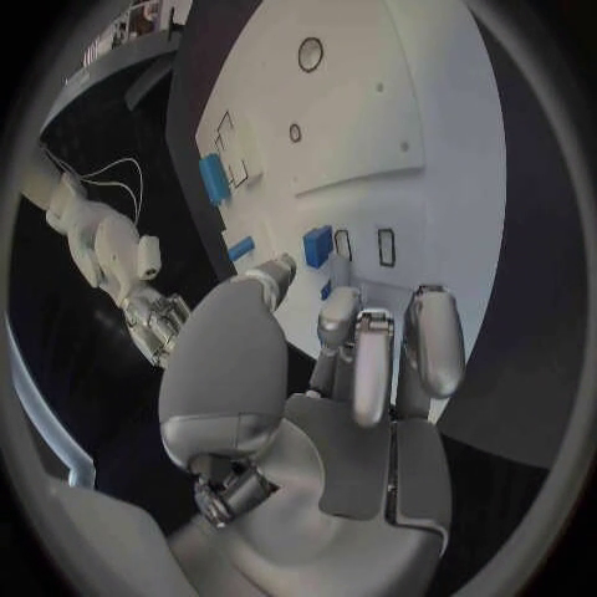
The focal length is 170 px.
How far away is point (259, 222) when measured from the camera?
8.61 inches

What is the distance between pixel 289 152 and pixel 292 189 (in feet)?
0.093

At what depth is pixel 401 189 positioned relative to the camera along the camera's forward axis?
88 millimetres

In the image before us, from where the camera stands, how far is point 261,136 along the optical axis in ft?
0.458

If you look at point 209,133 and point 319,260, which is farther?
point 209,133

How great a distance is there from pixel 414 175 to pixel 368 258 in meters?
0.062

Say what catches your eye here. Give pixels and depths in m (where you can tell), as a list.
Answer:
- board (373, 124): 0.075 m
- small blue peg (328, 290)

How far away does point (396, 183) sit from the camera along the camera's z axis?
8.8 cm

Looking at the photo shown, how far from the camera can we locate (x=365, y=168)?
0.307ft

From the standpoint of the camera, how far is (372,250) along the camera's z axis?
123 mm

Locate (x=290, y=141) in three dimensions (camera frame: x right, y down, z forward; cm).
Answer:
(-0.9, -10.8, 12.1)

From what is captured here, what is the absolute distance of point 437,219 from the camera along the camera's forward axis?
8.0 cm

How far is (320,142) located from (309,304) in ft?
0.543

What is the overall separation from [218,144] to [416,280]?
0.265 m

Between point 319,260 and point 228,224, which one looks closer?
point 319,260

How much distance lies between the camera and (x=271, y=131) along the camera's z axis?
12.8cm

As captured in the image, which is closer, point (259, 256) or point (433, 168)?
point (433, 168)

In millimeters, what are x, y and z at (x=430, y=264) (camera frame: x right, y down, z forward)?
(90, -19, 95)
